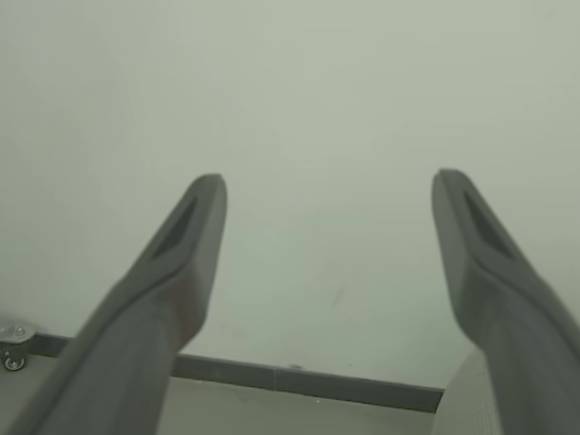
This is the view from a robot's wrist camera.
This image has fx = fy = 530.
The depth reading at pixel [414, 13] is 66 cm.
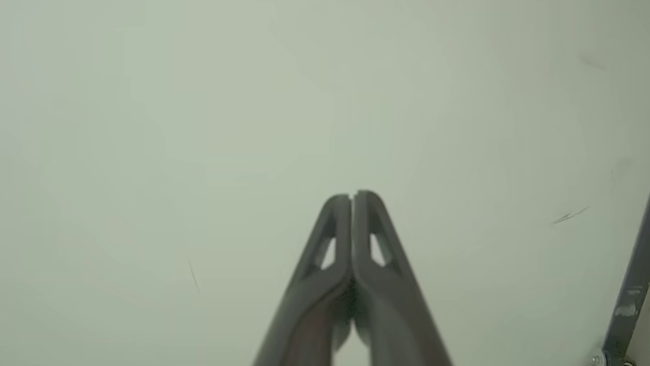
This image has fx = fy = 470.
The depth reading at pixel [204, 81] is 78 cm.
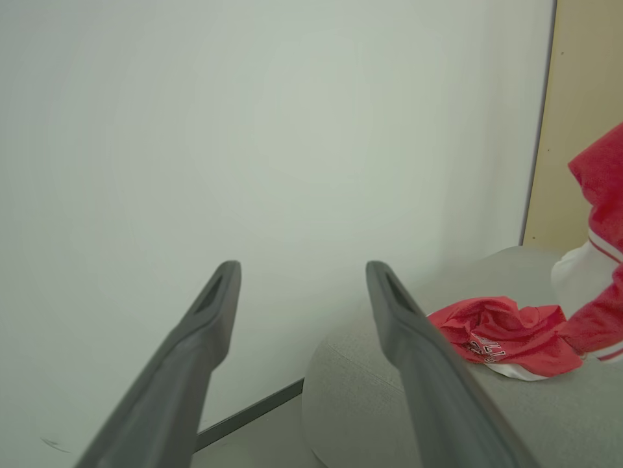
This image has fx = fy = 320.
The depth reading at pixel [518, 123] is 152 cm.
